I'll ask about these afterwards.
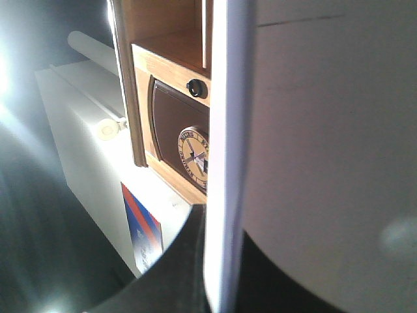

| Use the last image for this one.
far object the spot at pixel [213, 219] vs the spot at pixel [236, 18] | The spot at pixel [213, 219]. |
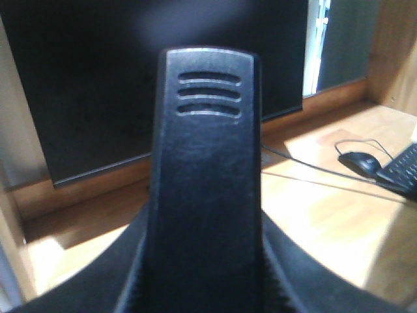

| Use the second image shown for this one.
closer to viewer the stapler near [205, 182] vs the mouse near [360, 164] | The stapler. |
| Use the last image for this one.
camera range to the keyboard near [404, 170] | 29.0 inches. |
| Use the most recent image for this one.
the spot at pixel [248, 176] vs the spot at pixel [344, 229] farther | The spot at pixel [344, 229]. |
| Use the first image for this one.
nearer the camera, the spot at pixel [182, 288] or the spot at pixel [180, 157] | The spot at pixel [182, 288]. |
